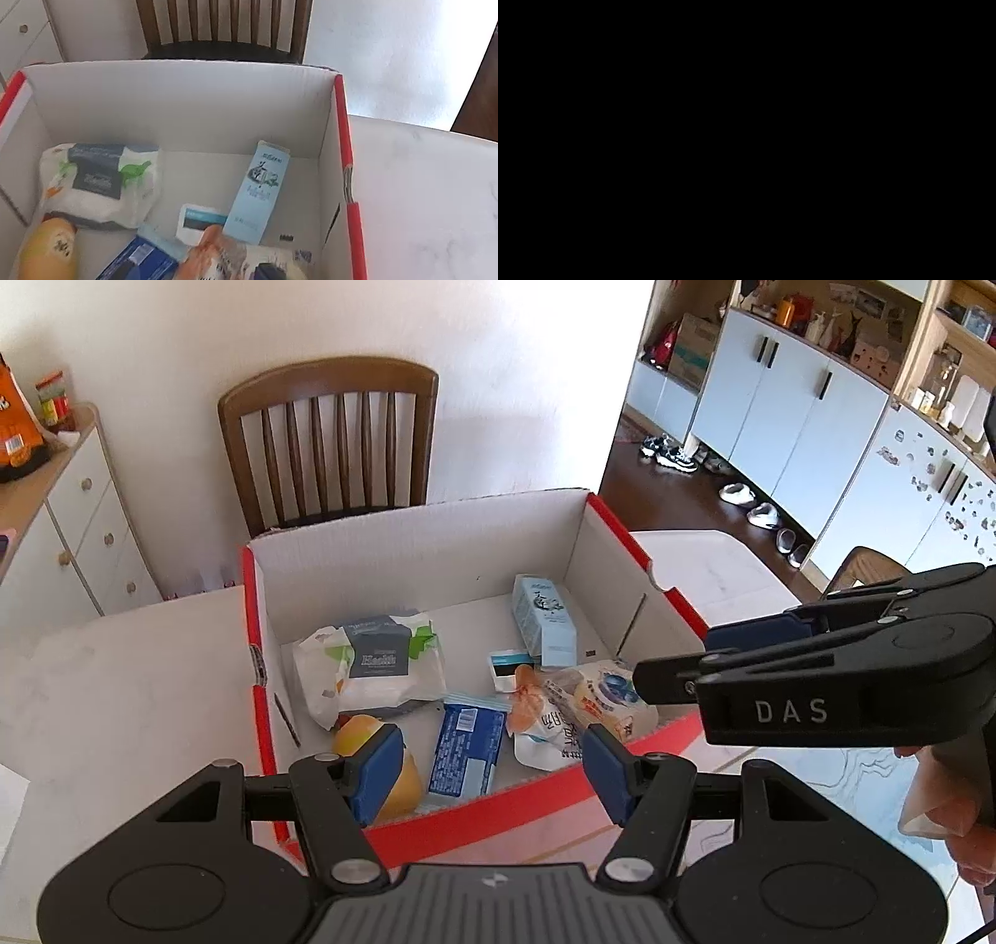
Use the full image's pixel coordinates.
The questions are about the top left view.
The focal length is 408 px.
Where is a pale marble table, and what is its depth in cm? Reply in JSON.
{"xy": [453, 197], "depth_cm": 35.3}
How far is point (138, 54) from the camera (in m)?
1.207
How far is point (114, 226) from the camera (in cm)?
35.7
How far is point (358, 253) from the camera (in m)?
0.219
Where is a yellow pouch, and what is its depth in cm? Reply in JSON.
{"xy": [47, 257], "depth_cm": 29.7}
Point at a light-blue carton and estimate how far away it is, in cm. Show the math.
Pixel: (258, 191)
Edges: (239, 186), (276, 200)
Size in pixels = √((276 − 239)² + (200 − 186)²) = 40 px
True size ≈ 3.1 cm
Distance from the camera = focal length × true size ÷ size in pixels = 408 × 3.1 ÷ 40 = 31.6 cm
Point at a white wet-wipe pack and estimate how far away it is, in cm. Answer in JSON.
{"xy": [99, 183], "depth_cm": 33.9}
